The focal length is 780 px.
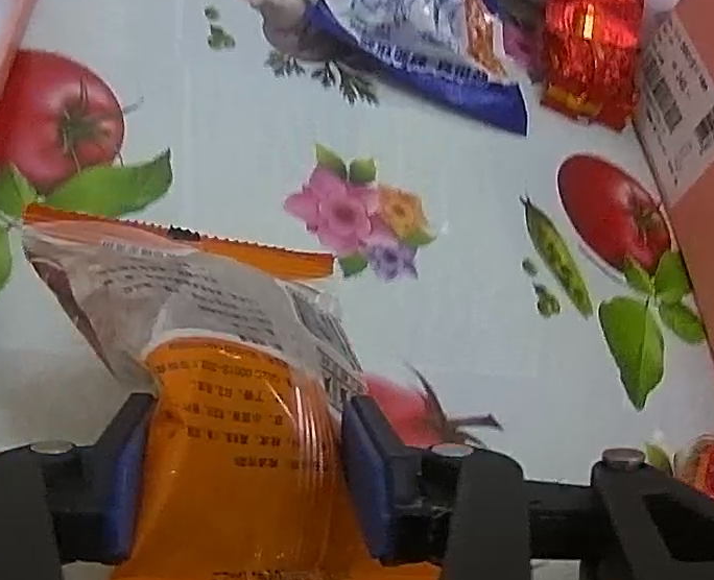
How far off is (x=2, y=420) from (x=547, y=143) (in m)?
0.269

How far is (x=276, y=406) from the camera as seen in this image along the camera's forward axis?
0.139 metres

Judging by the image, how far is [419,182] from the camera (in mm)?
307

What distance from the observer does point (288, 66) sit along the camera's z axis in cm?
31.4

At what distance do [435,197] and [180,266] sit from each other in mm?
170

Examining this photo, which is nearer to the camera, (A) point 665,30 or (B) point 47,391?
(B) point 47,391

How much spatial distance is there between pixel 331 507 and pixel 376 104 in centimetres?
22.0

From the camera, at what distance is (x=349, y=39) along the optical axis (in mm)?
331

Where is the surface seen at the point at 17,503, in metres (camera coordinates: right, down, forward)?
(-0.039, 0.026, 0.083)

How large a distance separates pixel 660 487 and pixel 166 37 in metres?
0.262

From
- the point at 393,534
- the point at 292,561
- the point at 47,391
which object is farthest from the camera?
the point at 47,391

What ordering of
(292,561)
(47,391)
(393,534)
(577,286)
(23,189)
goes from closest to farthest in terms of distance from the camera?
(393,534) → (292,561) → (47,391) → (23,189) → (577,286)

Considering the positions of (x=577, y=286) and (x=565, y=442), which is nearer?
(x=565, y=442)

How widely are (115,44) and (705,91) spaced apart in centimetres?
27.2

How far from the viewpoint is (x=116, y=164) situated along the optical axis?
25.1cm

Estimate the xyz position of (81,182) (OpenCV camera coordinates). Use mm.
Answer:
(-89, -35, 242)

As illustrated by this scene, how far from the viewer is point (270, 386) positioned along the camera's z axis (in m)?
0.140

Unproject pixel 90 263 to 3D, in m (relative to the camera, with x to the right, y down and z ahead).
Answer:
(-0.054, -0.005, 0.152)

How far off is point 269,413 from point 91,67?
18.9cm

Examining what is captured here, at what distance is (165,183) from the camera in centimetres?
25.6

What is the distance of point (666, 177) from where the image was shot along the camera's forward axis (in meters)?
0.370

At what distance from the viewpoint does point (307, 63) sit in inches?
12.57
